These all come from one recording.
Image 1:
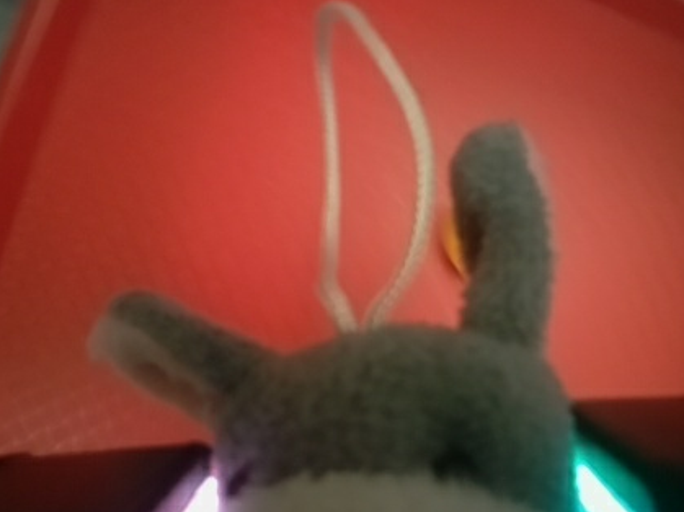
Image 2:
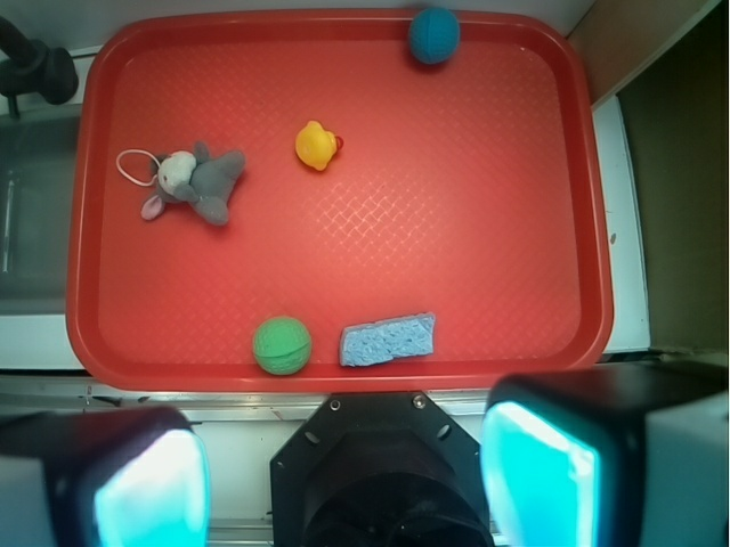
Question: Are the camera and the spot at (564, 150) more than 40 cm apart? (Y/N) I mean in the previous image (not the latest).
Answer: N

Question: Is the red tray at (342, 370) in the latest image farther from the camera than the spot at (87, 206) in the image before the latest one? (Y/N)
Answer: Y

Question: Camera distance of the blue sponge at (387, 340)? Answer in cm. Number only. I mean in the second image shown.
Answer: 25.8

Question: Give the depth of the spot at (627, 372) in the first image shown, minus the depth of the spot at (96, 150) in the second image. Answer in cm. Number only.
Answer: -8.1

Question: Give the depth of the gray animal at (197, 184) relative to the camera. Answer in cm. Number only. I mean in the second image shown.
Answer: 25.5

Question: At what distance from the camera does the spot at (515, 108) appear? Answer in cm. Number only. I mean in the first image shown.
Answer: 19.9

